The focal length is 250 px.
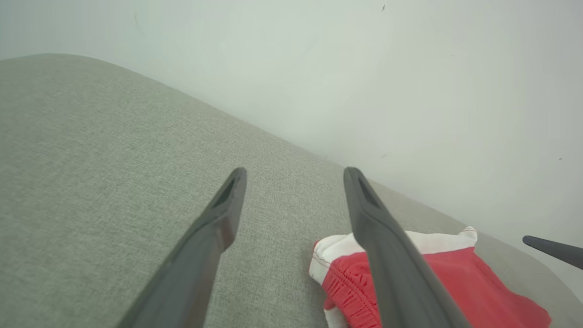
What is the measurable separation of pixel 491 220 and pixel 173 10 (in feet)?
3.021

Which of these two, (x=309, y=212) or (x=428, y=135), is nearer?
(x=309, y=212)

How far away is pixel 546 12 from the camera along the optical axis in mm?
417

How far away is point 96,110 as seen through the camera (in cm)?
24.4

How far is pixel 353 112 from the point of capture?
1.754 ft

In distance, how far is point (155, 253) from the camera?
157mm

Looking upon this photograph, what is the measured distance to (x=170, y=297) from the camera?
0.195ft

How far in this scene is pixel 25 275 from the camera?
0.395 ft

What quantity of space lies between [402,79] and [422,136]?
5.61 inches

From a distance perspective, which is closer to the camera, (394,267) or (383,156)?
(394,267)

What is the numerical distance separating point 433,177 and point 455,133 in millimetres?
119

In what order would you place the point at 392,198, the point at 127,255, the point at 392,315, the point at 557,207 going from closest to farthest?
the point at 392,315 < the point at 127,255 < the point at 392,198 < the point at 557,207

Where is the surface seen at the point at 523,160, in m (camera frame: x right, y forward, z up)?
(0.556, 0.562, 0.009)

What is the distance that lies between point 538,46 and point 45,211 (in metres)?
0.744

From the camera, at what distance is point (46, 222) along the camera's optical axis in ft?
0.471

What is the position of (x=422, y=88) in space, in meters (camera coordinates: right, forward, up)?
(0.271, 0.500, 0.155)

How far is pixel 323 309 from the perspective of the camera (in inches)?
6.94

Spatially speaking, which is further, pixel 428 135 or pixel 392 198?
pixel 428 135

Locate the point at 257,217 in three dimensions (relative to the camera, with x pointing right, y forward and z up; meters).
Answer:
(-0.030, 0.218, -0.048)

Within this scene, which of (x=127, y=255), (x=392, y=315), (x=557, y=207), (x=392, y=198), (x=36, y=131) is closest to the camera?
(x=392, y=315)

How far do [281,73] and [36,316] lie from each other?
1.586 feet

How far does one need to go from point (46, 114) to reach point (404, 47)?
1.764 feet

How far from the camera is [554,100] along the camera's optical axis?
48.9 cm
